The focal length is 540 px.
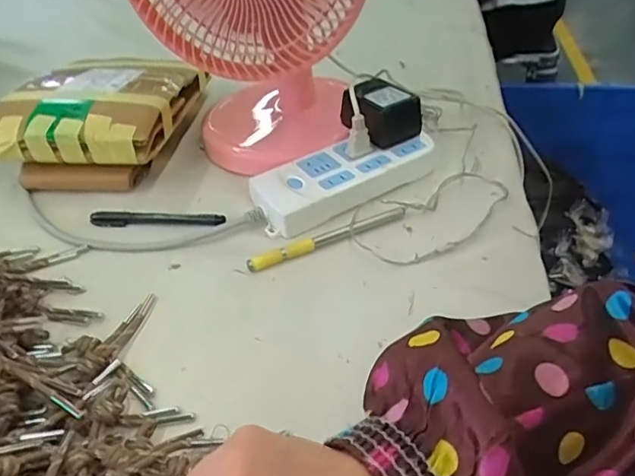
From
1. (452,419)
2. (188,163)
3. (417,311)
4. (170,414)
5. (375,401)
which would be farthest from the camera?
(188,163)

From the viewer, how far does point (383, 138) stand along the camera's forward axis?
1.752ft

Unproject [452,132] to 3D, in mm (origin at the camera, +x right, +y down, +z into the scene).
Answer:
(147, -115, 592)

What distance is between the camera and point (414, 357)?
264 mm

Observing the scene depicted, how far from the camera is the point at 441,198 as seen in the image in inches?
19.99

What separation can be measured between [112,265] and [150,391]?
0.497ft

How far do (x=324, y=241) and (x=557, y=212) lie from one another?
90.6 centimetres

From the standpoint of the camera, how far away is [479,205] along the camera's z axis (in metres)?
0.500

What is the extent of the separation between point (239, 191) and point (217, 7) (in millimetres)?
176

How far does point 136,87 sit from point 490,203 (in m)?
0.399

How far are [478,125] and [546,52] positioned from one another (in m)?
1.032

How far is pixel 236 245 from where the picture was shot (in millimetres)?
487

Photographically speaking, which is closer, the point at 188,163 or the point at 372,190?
the point at 372,190

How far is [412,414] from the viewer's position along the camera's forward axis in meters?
0.248

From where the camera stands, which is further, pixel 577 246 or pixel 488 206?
pixel 577 246

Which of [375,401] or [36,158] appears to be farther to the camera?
[36,158]

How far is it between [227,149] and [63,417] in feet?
1.107

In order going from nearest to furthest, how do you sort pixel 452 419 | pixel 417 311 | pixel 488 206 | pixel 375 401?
1. pixel 452 419
2. pixel 375 401
3. pixel 417 311
4. pixel 488 206

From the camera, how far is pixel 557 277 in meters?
1.139

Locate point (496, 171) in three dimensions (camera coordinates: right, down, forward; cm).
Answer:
(17.5, -6.5, 53.2)

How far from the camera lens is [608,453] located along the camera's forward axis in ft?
0.881

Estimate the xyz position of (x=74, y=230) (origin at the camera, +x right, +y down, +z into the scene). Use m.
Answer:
(-0.236, -0.008, 0.529)

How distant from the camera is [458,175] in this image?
525 millimetres
